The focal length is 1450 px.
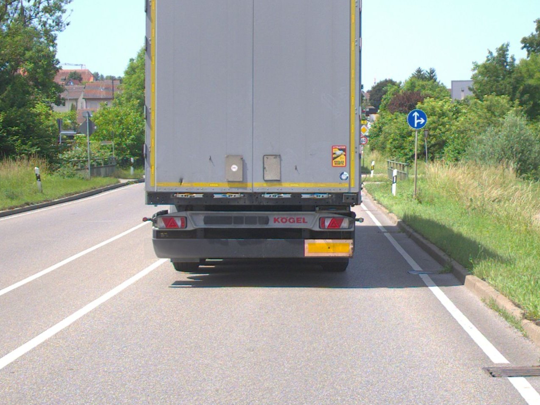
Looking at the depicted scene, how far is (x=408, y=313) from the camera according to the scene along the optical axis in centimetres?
1484

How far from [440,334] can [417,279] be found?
6146mm

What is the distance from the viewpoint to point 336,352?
11.7 m

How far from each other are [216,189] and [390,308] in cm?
240

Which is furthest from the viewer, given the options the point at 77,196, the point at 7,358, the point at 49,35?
the point at 49,35

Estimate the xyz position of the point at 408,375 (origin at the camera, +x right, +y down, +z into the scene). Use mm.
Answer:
(1000, 1243, 10496)

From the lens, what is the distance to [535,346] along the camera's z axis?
12.1 m

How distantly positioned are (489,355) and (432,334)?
1563 millimetres

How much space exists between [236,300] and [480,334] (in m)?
3.88

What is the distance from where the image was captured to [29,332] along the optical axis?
13.1m

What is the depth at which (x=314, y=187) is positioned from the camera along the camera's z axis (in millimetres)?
16549

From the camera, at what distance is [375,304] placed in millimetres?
16000

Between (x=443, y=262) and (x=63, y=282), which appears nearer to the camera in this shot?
(x=63, y=282)

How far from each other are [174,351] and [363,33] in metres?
5.87

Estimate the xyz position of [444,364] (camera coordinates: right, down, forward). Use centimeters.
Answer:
(133, 123, 1104)

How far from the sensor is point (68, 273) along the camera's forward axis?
2004 cm

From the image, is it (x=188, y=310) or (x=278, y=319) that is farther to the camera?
(x=188, y=310)

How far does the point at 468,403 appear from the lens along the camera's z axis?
29.9ft

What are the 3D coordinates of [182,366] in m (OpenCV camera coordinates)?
(-0.65, 1.22, 10.88)

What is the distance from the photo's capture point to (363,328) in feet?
44.5

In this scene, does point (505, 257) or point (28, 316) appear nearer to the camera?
point (28, 316)

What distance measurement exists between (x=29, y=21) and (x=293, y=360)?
68614 mm

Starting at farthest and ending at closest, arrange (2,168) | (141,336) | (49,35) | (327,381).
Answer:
(49,35) → (2,168) → (141,336) → (327,381)
